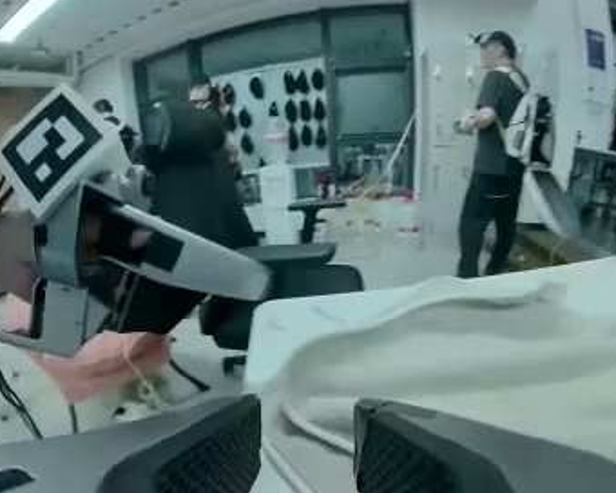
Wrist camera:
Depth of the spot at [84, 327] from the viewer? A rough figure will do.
The camera is 0.13 metres from the spot at [84, 327].
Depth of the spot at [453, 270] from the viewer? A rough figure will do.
The camera is 2.02 metres from the spot at [453, 270].
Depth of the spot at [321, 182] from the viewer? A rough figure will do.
The camera is 3.23 metres from the spot at [321, 182].
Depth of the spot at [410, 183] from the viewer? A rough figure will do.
The camera is 3.02 metres from the spot at [410, 183].
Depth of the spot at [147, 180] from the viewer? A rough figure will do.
The camera is 0.19 metres from the spot at [147, 180].
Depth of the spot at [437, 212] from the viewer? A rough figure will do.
The camera is 2.42 metres from the spot at [437, 212].
